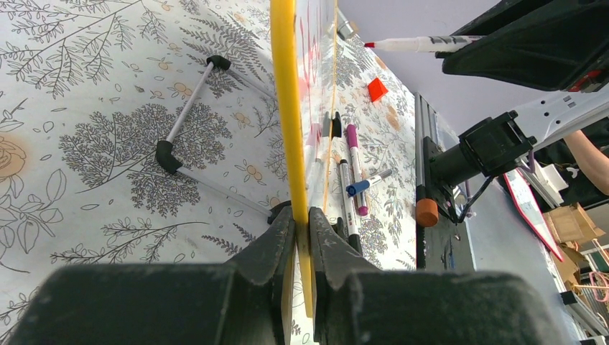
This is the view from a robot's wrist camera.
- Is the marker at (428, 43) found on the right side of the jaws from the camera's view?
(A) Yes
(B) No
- A
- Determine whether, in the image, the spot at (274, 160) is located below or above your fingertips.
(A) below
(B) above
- B
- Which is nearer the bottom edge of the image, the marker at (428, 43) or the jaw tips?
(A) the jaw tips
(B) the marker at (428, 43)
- A
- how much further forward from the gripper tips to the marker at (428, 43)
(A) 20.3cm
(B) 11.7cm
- B
